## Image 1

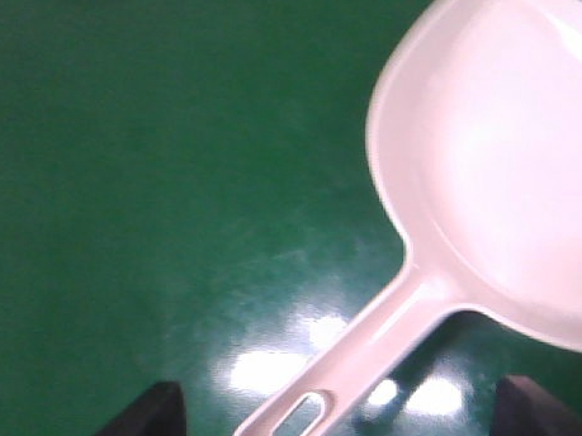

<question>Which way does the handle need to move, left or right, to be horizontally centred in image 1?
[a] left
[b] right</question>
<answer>[a] left</answer>
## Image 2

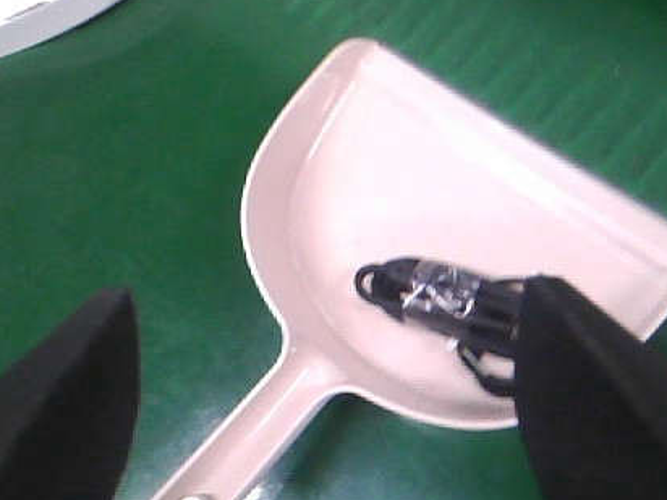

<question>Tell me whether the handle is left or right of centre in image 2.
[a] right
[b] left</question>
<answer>[b] left</answer>
